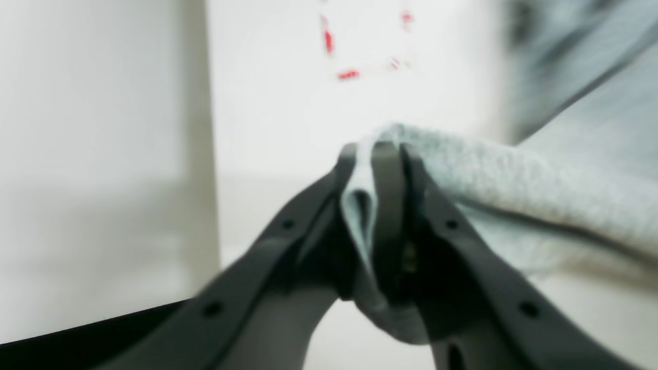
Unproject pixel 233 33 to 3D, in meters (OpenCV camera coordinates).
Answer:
(-0.101, -0.163, 0.413)

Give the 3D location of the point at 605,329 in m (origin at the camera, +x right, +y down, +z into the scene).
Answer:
(0.169, 0.088, 0.201)

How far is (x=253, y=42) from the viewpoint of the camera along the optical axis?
39.5 centimetres

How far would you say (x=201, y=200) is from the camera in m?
0.597

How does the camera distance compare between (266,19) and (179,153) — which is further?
(179,153)

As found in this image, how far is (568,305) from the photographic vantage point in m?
0.212

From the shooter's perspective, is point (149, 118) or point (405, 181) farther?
point (149, 118)

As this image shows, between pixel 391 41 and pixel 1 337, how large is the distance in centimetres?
53.7

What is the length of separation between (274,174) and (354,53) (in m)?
0.136

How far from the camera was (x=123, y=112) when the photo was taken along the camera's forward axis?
51.8 cm

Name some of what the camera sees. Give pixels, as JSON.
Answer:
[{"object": "T-shirt", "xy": [543, 191]}]

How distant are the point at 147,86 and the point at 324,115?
320mm

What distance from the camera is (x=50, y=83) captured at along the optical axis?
462 mm

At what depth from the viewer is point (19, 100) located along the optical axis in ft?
1.452

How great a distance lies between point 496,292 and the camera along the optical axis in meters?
0.062

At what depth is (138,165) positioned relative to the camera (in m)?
0.535

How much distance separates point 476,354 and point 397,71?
0.266 m

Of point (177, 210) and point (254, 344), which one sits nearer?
point (254, 344)
